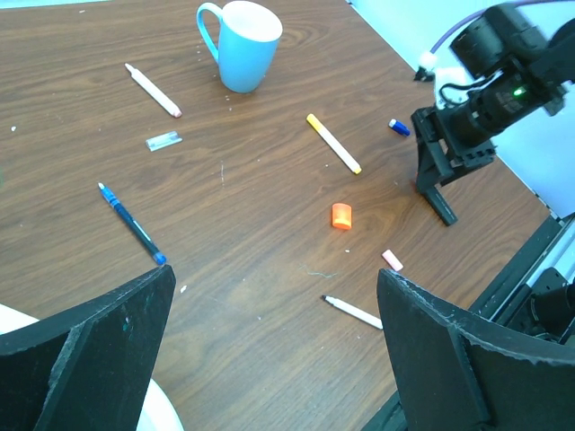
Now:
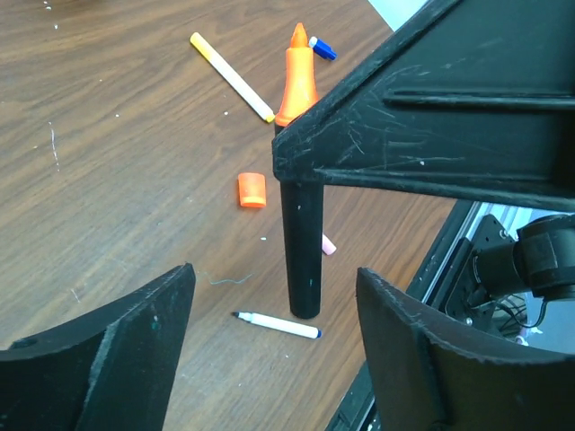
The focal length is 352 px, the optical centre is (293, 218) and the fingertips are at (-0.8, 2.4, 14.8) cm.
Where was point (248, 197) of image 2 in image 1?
[338, 219]
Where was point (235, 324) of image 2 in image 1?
[323, 304]
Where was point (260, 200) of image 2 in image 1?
[346, 222]
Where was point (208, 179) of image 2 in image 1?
[312, 205]
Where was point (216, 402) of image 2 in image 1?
[305, 354]
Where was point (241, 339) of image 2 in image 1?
[326, 316]
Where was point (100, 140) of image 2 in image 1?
[247, 173]
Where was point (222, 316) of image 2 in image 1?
[314, 296]
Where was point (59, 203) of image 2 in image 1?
[222, 206]
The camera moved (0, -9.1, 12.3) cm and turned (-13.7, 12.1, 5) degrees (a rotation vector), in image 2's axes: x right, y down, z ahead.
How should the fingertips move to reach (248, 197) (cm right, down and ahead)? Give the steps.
Same point in image 1: (338, 219)
Lens distortion: small
Corrected for the turn = (338, 219) rotated by (13.7, -12.1, -5) degrees = (259, 132)
Disparity in y = 132 - 197 = -65 px
Pixels from centre = 132 - 218 = -86 px
Depth = (focal length · move down - pixels from centre · move ahead) / disparity = (352 · (-9.1) - (-86) · 12.3) / (-65) = (-3203.2 - (-1057.8)) / (-65) = -2145.4 / (-65) = 33.0 cm
Right of the camera = (x - centre x) · depth / focal length = (248 - 293) · 33.0 / 352 = -4.2 cm
Down from the camera = (y - centre y) · depth / focal length = (197 - 218) · 33.0 / 352 = -2.0 cm
From the fingertips = (right, down, depth) - fingertips = (-4.2, -2.0, 33.0) - (-0.8, 2.4, 14.8) = (-3.4, -4.4, 18.2) cm
Between the fingers? no
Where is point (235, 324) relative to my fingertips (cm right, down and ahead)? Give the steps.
Same point in image 1: (323, 304)
Lens distortion: small
Corrected for the turn = (323, 304) rotated by (13.7, -12.1, -5) degrees = (252, 218)
Disparity in y = 218 - 324 = -106 px
Pixels from centre = 218 - 218 = 0 px
Depth = (focal length · move down - pixels from centre · move ahead) / disparity = (352 · (-9.1) - 0 · 12.3) / (-106) = (-3203.2 - 0) / (-106) = -3203.2 / (-106) = 30.2 cm
Right of the camera = (x - centre x) · depth / focal length = (235 - 293) · 30.2 / 352 = -5.0 cm
Down from the camera = (y - centre y) · depth / focal length = (324 - 218) · 30.2 / 352 = 9.1 cm
From the fingertips = (right, down, depth) - fingertips = (-5.0, 9.1, 30.2) - (-0.8, 2.4, 14.8) = (-4.2, 6.7, 15.4) cm
Between the fingers? no
